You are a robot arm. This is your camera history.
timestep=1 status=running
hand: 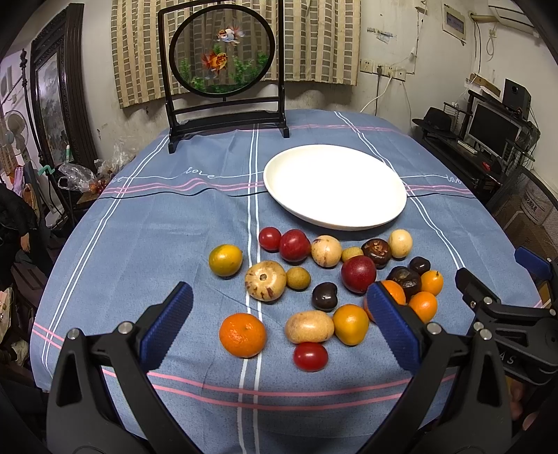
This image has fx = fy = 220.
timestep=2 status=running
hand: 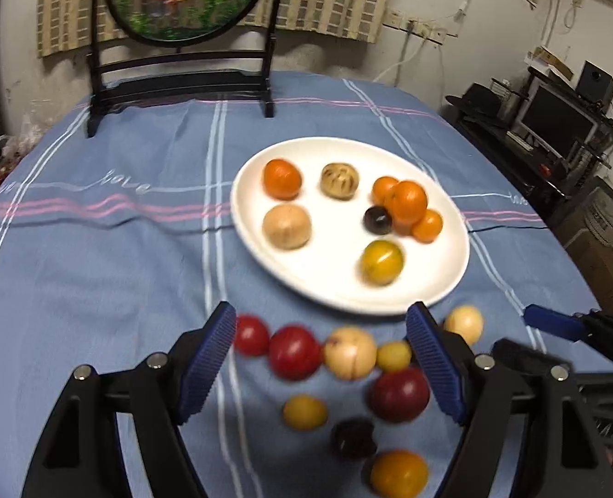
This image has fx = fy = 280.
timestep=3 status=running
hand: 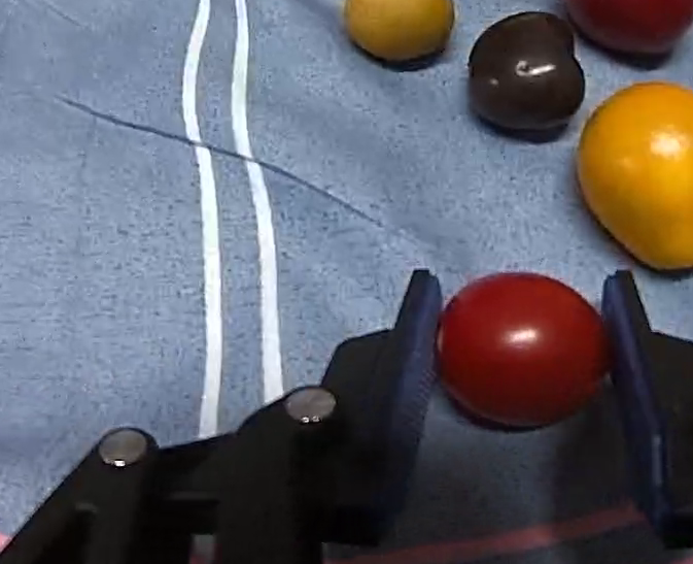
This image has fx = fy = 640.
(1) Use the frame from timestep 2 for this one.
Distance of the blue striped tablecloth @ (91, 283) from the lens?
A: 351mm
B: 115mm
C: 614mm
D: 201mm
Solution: D
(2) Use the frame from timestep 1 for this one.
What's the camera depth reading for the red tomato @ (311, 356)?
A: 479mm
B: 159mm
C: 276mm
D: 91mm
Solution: B
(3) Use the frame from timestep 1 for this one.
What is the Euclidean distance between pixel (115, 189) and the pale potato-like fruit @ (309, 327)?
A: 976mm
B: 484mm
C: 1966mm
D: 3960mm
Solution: B
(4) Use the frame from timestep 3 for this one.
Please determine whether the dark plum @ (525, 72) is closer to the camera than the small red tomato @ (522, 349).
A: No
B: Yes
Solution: A
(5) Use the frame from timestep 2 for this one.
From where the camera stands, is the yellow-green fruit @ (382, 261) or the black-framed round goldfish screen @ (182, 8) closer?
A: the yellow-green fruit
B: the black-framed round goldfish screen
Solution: A
